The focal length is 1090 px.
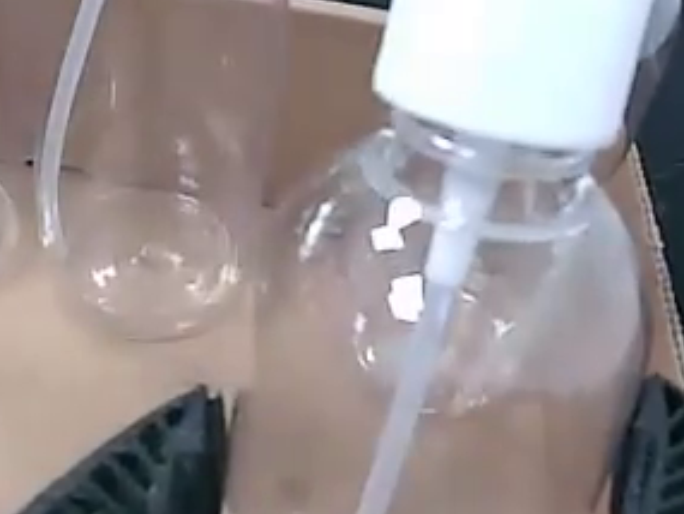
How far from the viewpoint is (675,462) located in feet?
0.360

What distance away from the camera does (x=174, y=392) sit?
7.88 inches

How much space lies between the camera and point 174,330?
20.7cm

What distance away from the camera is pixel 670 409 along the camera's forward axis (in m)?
0.122

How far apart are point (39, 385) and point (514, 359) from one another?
0.115 meters

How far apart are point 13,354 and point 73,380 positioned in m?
0.013

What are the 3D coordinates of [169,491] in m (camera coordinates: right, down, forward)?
(-0.017, 0.024, 0.111)

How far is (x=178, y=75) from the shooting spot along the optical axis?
0.174 metres

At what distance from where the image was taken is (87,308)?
0.207 m

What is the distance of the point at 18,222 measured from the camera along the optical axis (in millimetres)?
215

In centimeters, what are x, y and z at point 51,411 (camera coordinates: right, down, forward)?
(-5.1, 2.7, 19.5)

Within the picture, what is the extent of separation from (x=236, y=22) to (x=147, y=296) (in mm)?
63

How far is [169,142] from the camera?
0.186m

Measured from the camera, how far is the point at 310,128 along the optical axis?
0.223m

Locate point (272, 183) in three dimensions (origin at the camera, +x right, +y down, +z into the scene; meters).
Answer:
(-0.015, -0.016, 0.234)
